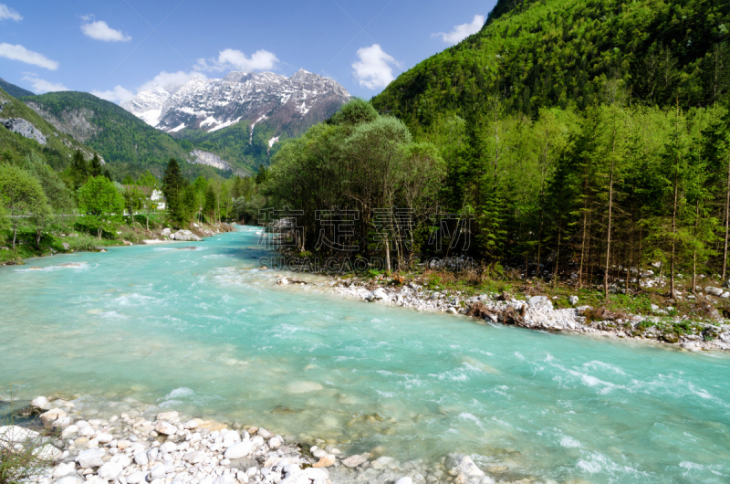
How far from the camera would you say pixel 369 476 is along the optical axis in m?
5.47

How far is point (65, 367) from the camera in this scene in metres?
9.19

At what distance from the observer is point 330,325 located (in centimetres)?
1411

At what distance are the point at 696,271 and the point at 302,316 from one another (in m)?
20.3

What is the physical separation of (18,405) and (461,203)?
22090 millimetres

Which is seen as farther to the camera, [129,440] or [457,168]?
[457,168]

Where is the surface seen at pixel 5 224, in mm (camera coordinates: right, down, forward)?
(-30123, -1493, 26812)

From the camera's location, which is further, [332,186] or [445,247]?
[332,186]

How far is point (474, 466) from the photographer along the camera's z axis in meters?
5.68

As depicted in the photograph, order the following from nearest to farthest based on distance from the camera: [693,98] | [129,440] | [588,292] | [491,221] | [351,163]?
[129,440] → [588,292] → [491,221] → [351,163] → [693,98]

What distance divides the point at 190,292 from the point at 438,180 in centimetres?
1797

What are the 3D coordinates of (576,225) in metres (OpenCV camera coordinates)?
(11.77, -0.94, 17.81)

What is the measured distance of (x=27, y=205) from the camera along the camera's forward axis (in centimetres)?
2925

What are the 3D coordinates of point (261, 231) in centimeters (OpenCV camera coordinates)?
(-2459, -249, 7588)

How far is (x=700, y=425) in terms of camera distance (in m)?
7.55

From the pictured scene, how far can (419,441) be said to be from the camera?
6566 mm

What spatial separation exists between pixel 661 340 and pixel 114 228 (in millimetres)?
60114

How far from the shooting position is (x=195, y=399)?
778cm

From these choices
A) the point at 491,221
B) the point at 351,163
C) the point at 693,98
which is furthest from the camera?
the point at 693,98

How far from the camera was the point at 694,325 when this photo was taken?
12938 mm

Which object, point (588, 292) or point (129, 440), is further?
point (588, 292)

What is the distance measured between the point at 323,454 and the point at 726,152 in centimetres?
2155

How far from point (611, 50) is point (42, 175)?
10995cm
